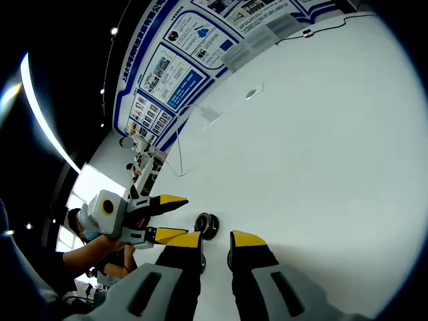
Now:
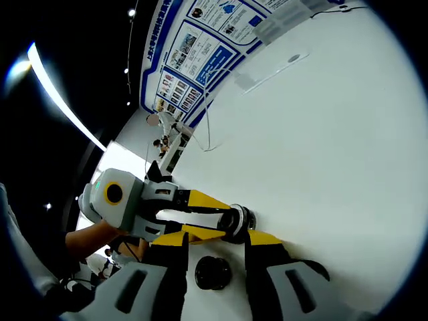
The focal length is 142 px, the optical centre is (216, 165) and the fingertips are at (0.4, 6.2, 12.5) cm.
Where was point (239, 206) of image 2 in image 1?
[206, 214]
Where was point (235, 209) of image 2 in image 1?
[204, 216]
